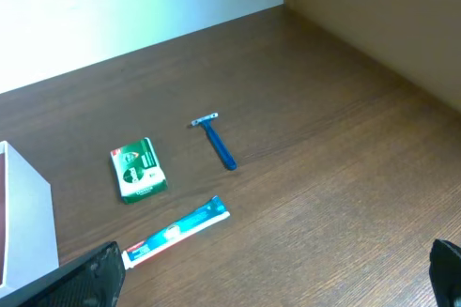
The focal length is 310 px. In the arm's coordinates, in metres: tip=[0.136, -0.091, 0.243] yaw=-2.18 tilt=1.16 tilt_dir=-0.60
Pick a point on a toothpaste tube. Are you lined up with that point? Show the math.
Toothpaste tube: at (211, 213)
Going straight down, the gripper lands: below the picture
Error right in the picture ≈ -0.078 m
Error up in the picture ≈ 0.156 m
Picture right, in the arm's axes = (cos(yaw), sin(yaw)) = (cos(-2.18), sin(-2.18)) = (-0.572, -0.820)
Picture up, in the arm's axes = (-sin(yaw), cos(yaw)) = (0.820, -0.572)
Move = error right × picture right + error up × picture up = -0.078 × (-0.572, -0.820) + 0.156 × (0.820, -0.572) = (0.173, -0.025) m
New position = tip + move = (0.136, -0.091) + (0.173, -0.025) = (0.309, -0.116) m
Distance to move = √(0.173² + (-0.025)²) = 0.175 m
Lined up (within 0.02 m)? 0.175 ≥ 0.02, so no
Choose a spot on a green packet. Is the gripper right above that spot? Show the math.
Green packet: at (141, 176)
Going straight down, the gripper lands: below the picture
Error right in the picture ≈ -0.176 m
Error up in the picture ≈ 0.199 m
Picture right, in the arm's axes = (cos(yaw), sin(yaw)) = (cos(-2.18), sin(-2.18)) = (-0.572, -0.820)
Picture up, in the arm's axes = (-sin(yaw), cos(yaw)) = (0.820, -0.572)
Move = error right × picture right + error up × picture up = -0.176 × (-0.572, -0.820) + 0.199 × (0.820, -0.572) = (0.264, 0.030) m
New position = tip + move = (0.136, -0.091) + (0.264, 0.030) = (0.400, -0.061) m
Distance to move = √(0.264² + 0.030²) = 0.266 m
Lined up (within 0.02 m)? 0.266 ≥ 0.02, so no
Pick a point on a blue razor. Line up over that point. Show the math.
Blue razor: at (203, 120)
Going straight down, the gripper lands: below the picture
Error right in the picture ≈ -0.116 m
Error up in the picture ≈ 0.327 m
Picture right, in the arm's axes = (cos(yaw), sin(yaw)) = (cos(-2.18), sin(-2.18)) = (-0.572, -0.820)
Picture up, in the arm's axes = (-sin(yaw), cos(yaw)) = (0.820, -0.572)
Move = error right × picture right + error up × picture up = -0.116 × (-0.572, -0.820) + 0.327 × (0.820, -0.572) = (0.334, -0.092) m
New position = tip + move = (0.136, -0.091) + (0.334, -0.092) = (0.470, -0.183) m
Distance to move = √(0.334² + (-0.092)²) = 0.346 m
Lined up before moving (within 0.02 m)? 0.346 ≥ 0.02, so no
